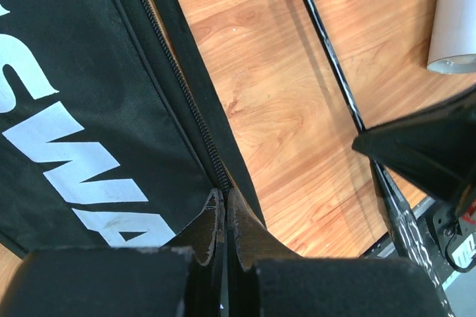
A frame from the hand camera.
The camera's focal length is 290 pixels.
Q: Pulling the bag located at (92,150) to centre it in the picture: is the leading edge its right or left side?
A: right
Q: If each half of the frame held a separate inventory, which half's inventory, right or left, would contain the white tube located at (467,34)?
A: right
